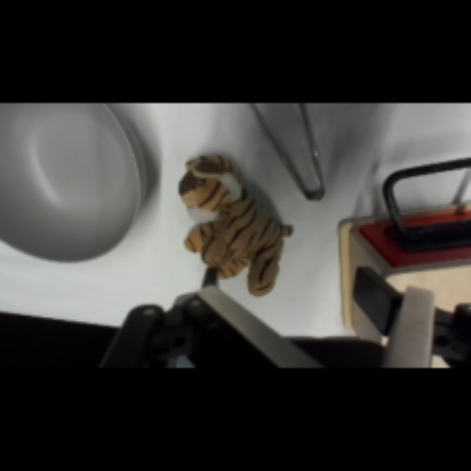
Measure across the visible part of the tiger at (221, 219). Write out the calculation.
True span: about 12.7 cm
Opposite edges: (183, 178), (276, 278)
Apparent span = sqrt((276 - 183)^2 + (278 - 178)^2) = 137 px
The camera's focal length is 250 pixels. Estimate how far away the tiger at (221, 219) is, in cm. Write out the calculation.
Distance = focal length * true span / apparent span = 250 * 12.7 / 137 = 23.2 cm
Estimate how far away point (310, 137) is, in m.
0.250
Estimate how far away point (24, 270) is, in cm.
33.7
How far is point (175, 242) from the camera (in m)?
0.309
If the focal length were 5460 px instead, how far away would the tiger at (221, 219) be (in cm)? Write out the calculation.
Distance = focal length * true span / apparent span = 5460 * 12.7 / 137 = 506.1 cm
